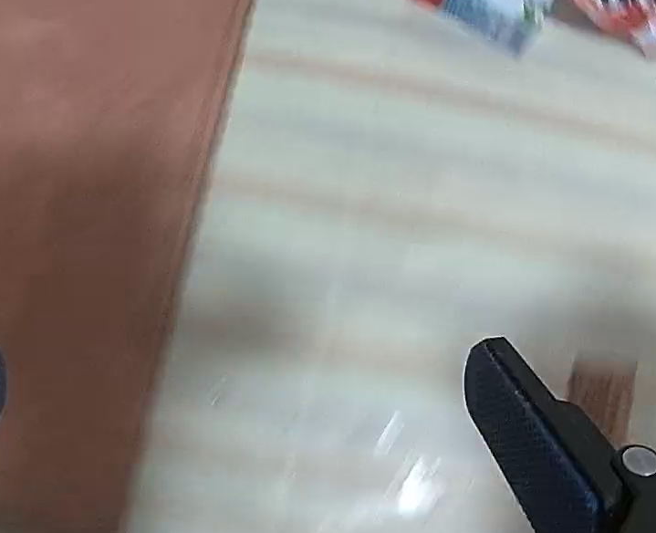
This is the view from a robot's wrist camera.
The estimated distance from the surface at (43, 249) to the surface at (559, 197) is 11.5 inches.
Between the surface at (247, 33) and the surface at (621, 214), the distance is 9.9 inches.
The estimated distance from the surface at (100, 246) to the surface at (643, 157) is 13.1 inches.
